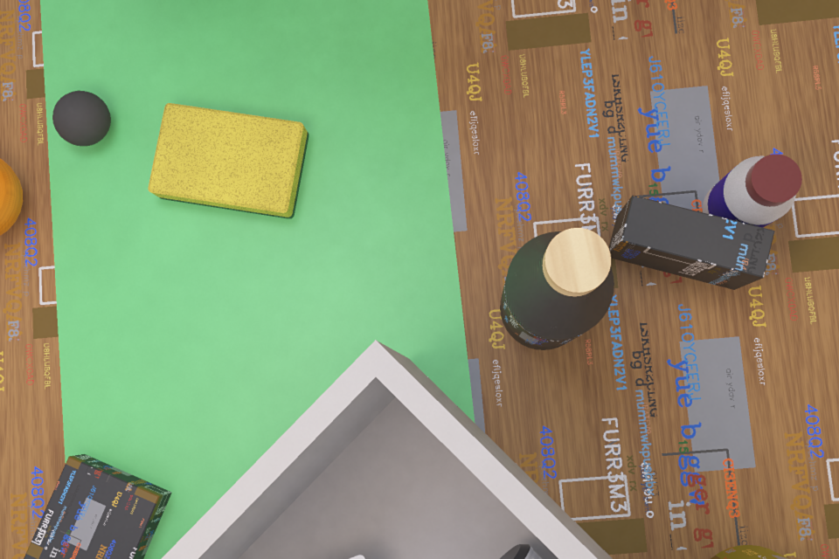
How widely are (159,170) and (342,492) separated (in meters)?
0.260

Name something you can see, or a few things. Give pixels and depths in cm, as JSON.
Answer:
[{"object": "box", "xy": [690, 243], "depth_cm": 58.5}]

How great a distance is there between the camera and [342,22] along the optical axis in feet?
2.261

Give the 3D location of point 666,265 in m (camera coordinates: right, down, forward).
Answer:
(0.166, -0.010, 0.625)

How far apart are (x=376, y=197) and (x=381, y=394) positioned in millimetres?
184

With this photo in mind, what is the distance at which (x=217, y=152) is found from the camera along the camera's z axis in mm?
656

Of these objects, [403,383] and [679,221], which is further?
[679,221]

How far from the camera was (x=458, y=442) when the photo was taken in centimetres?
42.9

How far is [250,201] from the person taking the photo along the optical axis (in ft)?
2.132

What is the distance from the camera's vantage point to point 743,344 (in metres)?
0.643

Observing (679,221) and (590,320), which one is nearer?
(590,320)

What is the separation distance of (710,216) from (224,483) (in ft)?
1.234

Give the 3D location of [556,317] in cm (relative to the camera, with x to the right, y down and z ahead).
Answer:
(7.2, 2.0, 49.1)

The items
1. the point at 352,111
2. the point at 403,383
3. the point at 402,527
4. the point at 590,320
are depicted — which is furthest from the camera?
the point at 352,111

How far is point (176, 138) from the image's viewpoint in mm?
659

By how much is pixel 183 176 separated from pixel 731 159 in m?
0.389

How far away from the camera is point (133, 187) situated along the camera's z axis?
0.683 meters

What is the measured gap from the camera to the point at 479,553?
63.2 centimetres
